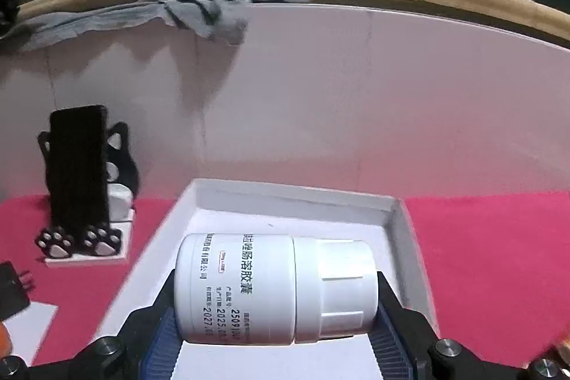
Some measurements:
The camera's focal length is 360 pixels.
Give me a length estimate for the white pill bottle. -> 5.7cm
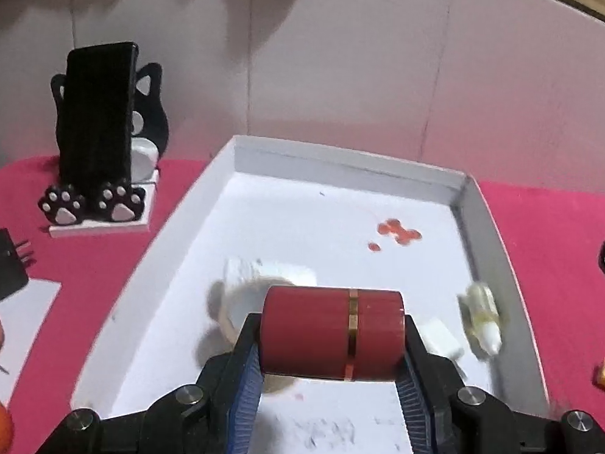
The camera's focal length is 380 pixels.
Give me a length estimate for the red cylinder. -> 4.0cm
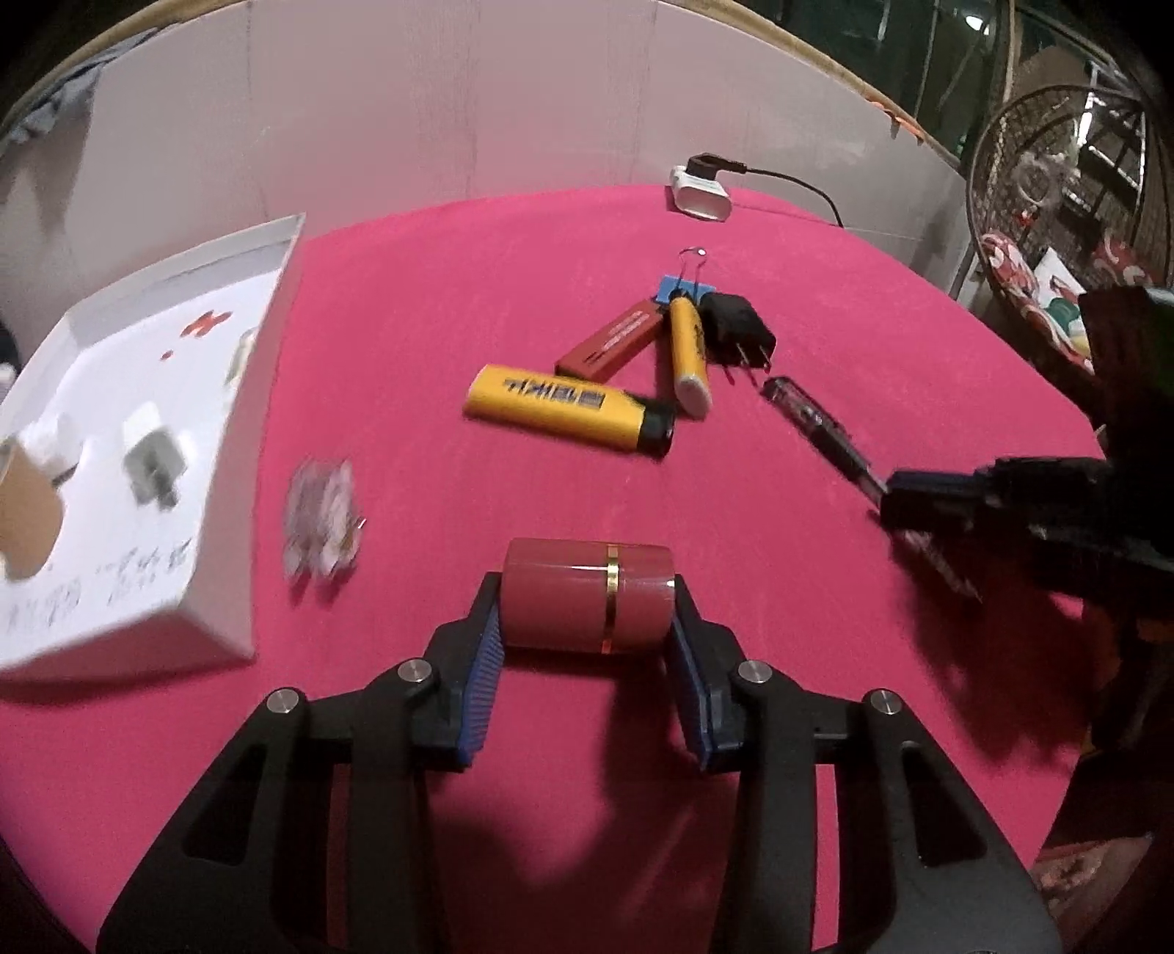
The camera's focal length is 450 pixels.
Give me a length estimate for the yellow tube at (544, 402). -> 7.8cm
